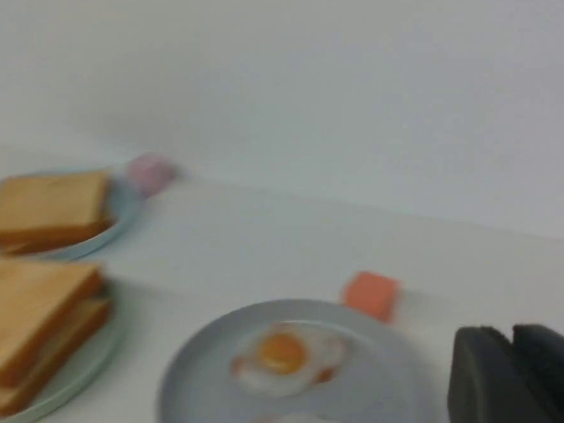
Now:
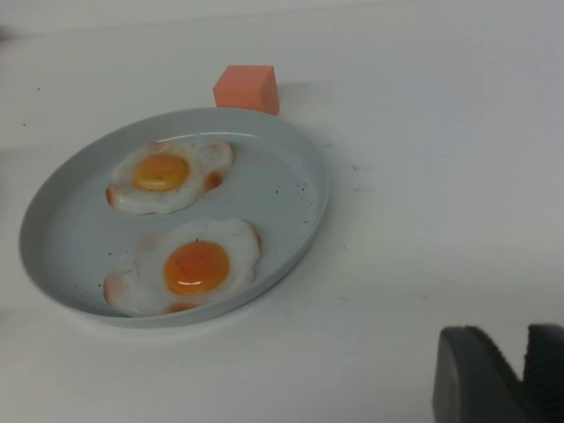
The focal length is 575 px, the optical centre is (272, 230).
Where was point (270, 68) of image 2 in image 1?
[396, 282]
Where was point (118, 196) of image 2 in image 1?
[242, 368]
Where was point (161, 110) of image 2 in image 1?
[291, 285]
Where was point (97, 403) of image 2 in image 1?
out of view
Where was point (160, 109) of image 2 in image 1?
[291, 284]
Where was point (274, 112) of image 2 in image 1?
[388, 322]
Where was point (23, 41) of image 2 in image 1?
[192, 183]
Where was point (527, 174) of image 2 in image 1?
out of view
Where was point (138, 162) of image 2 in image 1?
[264, 337]
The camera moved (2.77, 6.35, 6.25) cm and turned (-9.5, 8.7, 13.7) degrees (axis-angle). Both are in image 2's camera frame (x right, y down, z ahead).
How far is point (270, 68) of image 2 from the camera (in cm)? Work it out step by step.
In image 1: (396, 282)
Lens distortion: small
Without the rotation = (396, 282) rotated by (9.5, -8.7, -13.7) degrees = (305, 167)
Parallax in y = 167 − 68 = 99 px
Pixels from centre = 167 − 230 = -63 px
Depth = (focal length × move down − pixels from centre × move ahead) ÷ parallax = (575 × 6.35 − (-63) × 6.25) ÷ 99 = (3651.25 − (-393.75)) ÷ 99 = 4045 ÷ 99 = 40.9 cm
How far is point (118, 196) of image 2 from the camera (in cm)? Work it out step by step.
In image 1: (242, 368)
Lens distortion: small
Without the rotation = (242, 368) rotated by (9.5, -8.7, -13.7) degrees = (178, 286)
Parallax in y = 286 − 196 = 90 px
Pixels from centre = 286 − 230 = 56 px
Depth = (focal length × move down − pixels from centre × move ahead) ÷ parallax = (575 × 6.35 − 56 × 6.25) ÷ 90 = (3651.25 − 350) ÷ 90 = 3301.25 ÷ 90 = 36.7 cm
